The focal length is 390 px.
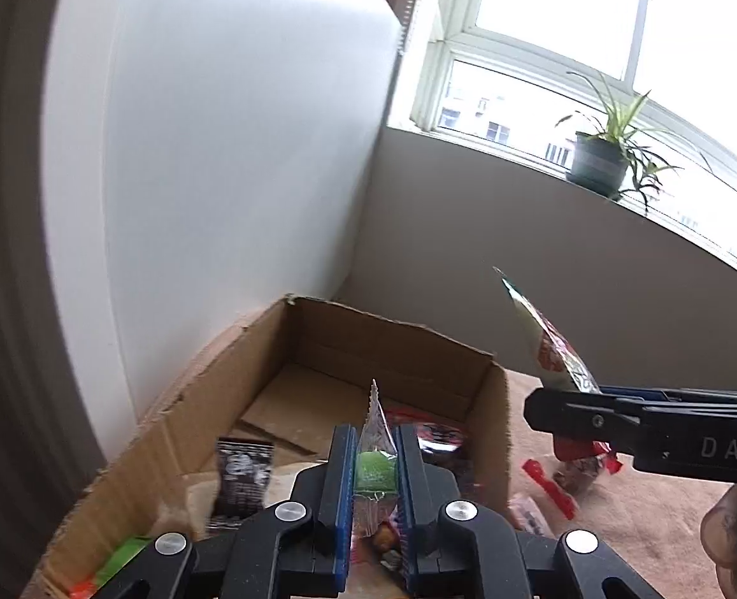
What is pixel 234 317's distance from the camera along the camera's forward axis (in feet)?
1.101

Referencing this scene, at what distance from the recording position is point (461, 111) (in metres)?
1.323

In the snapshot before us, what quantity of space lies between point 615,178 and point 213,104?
30.69 inches

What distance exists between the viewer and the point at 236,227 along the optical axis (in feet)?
0.971

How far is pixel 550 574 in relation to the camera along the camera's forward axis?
0.192 ft

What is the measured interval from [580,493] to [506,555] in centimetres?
22.8

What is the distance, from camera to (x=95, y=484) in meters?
0.121

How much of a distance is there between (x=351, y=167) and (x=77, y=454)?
526mm

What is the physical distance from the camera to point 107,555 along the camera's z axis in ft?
0.400

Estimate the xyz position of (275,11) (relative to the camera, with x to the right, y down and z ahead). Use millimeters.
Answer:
(-68, -213, 225)

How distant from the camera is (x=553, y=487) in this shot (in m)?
0.229

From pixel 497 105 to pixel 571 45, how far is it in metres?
0.405

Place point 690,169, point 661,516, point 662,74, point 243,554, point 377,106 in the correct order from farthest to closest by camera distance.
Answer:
point 690,169 → point 662,74 → point 377,106 → point 661,516 → point 243,554

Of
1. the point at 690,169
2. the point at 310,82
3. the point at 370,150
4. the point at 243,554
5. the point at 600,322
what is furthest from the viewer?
the point at 690,169

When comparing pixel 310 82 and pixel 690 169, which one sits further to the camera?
pixel 690 169

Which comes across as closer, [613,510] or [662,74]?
[613,510]

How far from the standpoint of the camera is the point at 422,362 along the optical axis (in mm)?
284

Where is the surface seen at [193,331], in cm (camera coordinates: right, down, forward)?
(-12.8, 2.1, 26.9)

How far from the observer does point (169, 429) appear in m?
0.173

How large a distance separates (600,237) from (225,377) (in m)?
0.719

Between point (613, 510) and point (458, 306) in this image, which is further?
point (458, 306)

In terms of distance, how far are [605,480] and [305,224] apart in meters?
0.415

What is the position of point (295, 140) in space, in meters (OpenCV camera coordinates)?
(-0.070, -0.154, 0.354)
